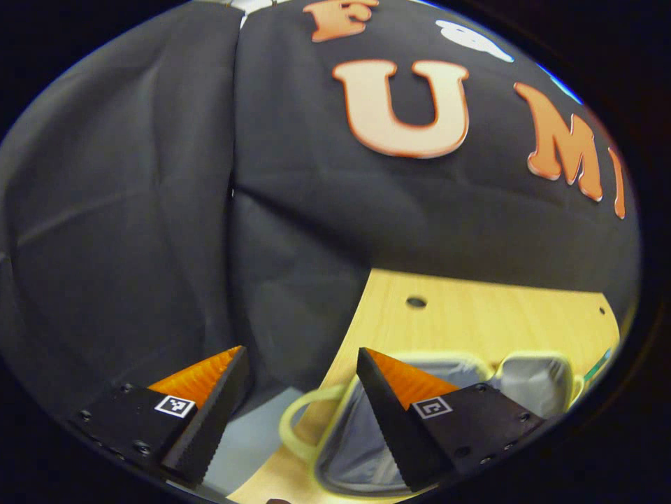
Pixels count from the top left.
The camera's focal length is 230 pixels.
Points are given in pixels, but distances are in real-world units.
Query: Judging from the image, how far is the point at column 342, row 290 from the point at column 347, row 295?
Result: 21 mm
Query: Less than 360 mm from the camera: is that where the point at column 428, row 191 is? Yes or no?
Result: No
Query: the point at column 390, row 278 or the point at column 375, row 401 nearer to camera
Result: The point at column 375, row 401
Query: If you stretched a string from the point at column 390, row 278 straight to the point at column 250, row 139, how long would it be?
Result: 570 mm
